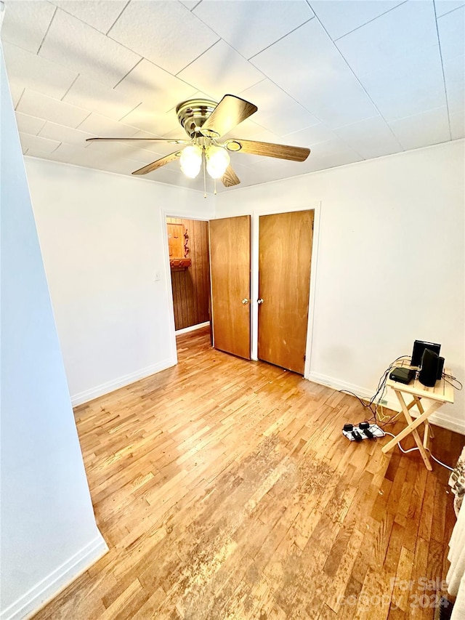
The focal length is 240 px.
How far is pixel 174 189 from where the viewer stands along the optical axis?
3.04m

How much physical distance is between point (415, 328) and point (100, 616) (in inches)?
110

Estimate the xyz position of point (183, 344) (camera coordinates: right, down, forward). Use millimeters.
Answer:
(-864, 602, 4223)

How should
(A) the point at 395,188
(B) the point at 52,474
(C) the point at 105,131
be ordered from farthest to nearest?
(A) the point at 395,188
(C) the point at 105,131
(B) the point at 52,474

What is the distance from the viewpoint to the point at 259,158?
212 centimetres

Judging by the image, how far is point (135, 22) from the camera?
0.86 m

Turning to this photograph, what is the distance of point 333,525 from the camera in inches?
55.7

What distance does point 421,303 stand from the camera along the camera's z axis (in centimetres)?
213

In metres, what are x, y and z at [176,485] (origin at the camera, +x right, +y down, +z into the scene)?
(-0.39, 1.22, 1.66)

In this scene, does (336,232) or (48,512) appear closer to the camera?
(48,512)

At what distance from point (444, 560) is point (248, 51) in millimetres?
2589

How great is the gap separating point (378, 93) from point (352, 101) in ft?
0.41

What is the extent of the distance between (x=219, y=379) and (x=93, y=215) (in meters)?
2.30

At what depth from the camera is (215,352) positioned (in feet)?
12.7

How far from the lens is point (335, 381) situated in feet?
9.11

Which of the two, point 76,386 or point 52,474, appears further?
point 76,386

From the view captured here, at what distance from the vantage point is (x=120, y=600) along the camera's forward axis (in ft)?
3.67

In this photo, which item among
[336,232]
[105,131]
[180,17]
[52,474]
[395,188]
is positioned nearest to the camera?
[180,17]

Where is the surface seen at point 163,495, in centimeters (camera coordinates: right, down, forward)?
(-46, 124, 160)

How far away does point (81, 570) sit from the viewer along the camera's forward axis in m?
1.22

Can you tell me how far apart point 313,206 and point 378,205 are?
630mm

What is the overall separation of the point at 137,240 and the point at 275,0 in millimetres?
2379

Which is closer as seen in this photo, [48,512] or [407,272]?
[48,512]
